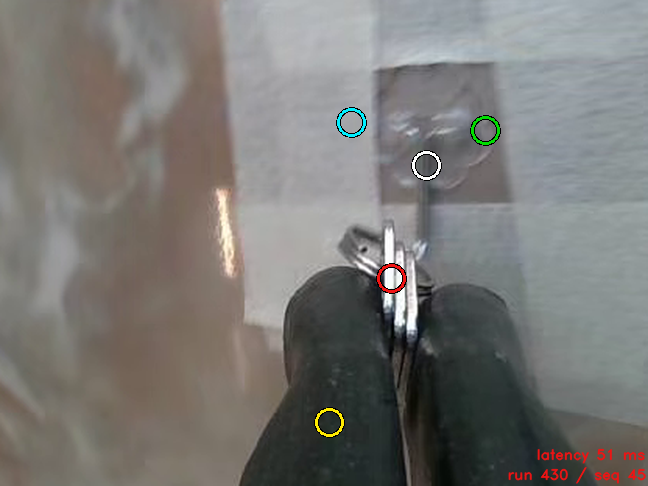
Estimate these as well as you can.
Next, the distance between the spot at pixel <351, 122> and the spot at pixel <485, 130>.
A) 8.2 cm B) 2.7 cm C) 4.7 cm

B

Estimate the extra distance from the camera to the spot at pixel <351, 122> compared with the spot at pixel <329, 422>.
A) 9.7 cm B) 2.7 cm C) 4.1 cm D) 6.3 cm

D

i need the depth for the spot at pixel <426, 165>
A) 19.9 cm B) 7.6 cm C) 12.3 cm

C

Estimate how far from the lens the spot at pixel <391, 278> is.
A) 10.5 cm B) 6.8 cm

A

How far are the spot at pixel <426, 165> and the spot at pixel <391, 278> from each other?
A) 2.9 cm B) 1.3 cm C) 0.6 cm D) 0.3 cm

A

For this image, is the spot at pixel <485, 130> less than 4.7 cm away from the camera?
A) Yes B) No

B

